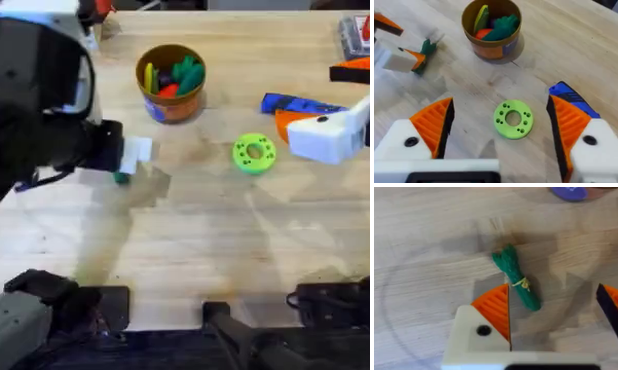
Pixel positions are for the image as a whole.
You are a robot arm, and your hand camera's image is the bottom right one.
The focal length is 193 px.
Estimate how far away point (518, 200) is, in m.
0.281
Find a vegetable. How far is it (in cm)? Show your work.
Pixel: (517, 279)
Endpoints: (501, 249), (532, 310)
Size in pixels = sqrt((532 - 501)**2 + (310 - 249)**2) = 68 px
Physical size ~ 9.8 cm
Distance = focal length * physical size / size in pixels = 193 * 9.8 / 68 = 27.8 cm
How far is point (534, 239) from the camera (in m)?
0.288
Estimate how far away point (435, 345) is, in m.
0.292
